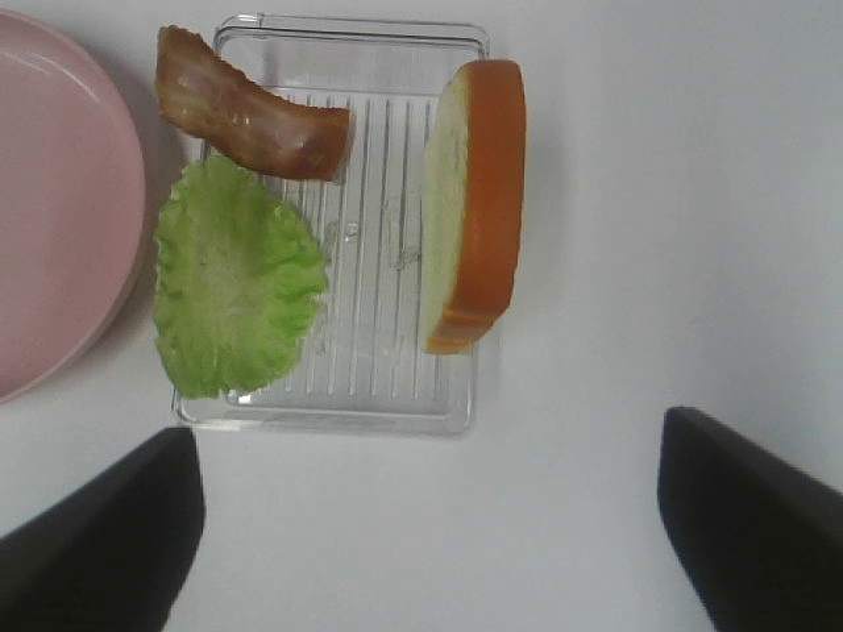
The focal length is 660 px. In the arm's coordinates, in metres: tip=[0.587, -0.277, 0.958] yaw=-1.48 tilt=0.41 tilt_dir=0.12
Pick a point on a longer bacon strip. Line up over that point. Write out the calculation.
Longer bacon strip: pixel (270, 134)
Going straight down, the gripper lands at: (417, 370)
Error right in the picture: about -0.079 m
Error up in the picture: about 0.125 m
Picture right, in the arm's axes = (cos(yaw), sin(yaw)) = (cos(-1.48), sin(-1.48)) = (0.091, -0.996)
Picture up, in the arm's axes = (-sin(yaw), cos(yaw)) = (0.996, 0.091)
Move = error right * picture right + error up * picture up = -0.079 * (0.091, -0.996) + 0.125 * (0.996, 0.091) = (0.117, 0.090) m
Goal = tip + move = (0.587, -0.277) + (0.117, 0.090) = (0.704, -0.187) m
Length of the move = sqrt(0.117^2 + 0.090^2) = 0.148 m
Already lined up (within 0.02 m)? 0.148 >= 0.02, so no
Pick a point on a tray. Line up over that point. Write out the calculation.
Tray: pixel (364, 378)
Going straight down, the gripper lands at: (417, 370)
Error right in the picture: about -0.028 m
Error up in the picture: about -0.005 m
Picture right, in the arm's axes = (cos(yaw), sin(yaw)) = (cos(-1.48), sin(-1.48)) = (0.091, -0.996)
Picture up, in the arm's axes = (-sin(yaw), cos(yaw)) = (0.996, 0.091)
Move = error right * picture right + error up * picture up = -0.028 * (0.091, -0.996) + (-0.005) * (0.996, 0.091) = (-0.008, 0.027) m
Goal = tip + move = (0.587, -0.277) + (-0.008, 0.027) = (0.579, -0.250) m
Length of the move = sqrt((-0.008)^2 + 0.027^2) = 0.028 m
Already lined up (within 0.02 m)? 0.028 >= 0.02, so no
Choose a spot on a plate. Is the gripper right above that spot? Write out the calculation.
Plate: pixel (71, 161)
Going straight down, the gripper lands at: (417, 370)
Error right in the picture: about -0.182 m
Error up in the picture: about 0.110 m
Picture right, in the arm's axes = (cos(yaw), sin(yaw)) = (cos(-1.48), sin(-1.48)) = (0.091, -0.996)
Picture up, in the arm's axes = (-sin(yaw), cos(yaw)) = (0.996, 0.091)
Move = error right * picture right + error up * picture up = -0.182 * (0.091, -0.996) + 0.110 * (0.996, 0.091) = (0.093, 0.191) m
Goal = tip + move = (0.587, -0.277) + (0.093, 0.191) = (0.680, -0.086) m
Length of the move = sqrt(0.093^2 + 0.191^2) = 0.212 m
Lined up (within 0.02 m)? 0.212 >= 0.02, so no
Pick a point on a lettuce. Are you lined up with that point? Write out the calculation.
Lettuce: pixel (241, 283)
Going straight down, the gripper lands at: (417, 370)
Error right in the picture: about -0.088 m
Error up in the picture: about 0.044 m
Picture right, in the arm's axes = (cos(yaw), sin(yaw)) = (cos(-1.48), sin(-1.48)) = (0.091, -0.996)
Picture up, in the arm's axes = (-sin(yaw), cos(yaw)) = (0.996, 0.091)
Move = error right * picture right + error up * picture up = -0.088 * (0.091, -0.996) + 0.044 * (0.996, 0.091) = (0.036, 0.092) m
Goal = tip + move = (0.587, -0.277) + (0.036, 0.092) = (0.623, -0.185) m
Length of the move = sqrt(0.036^2 + 0.092^2) = 0.099 m
Lined up (within 0.02 m)? 0.099 >= 0.02, so no
